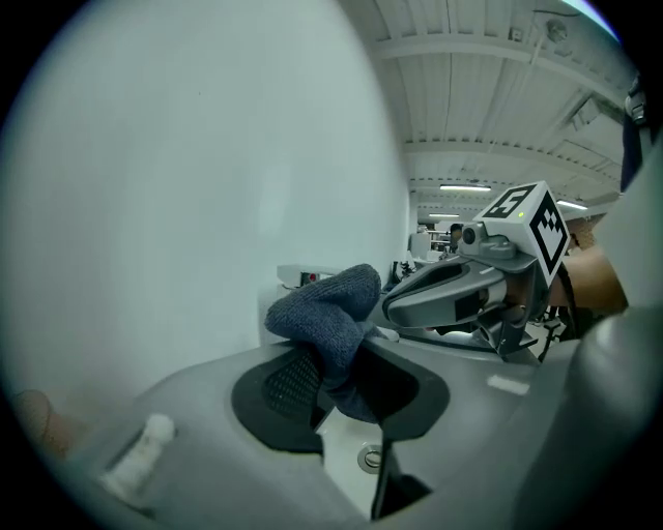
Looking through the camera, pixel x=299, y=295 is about 8.7 centimetres away.
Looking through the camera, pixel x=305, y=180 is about 27.5 centimetres away.
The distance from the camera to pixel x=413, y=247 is 360.5 centimetres.
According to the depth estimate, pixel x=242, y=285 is 18.4 centimetres from the camera.
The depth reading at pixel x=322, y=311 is 8.3 centimetres.
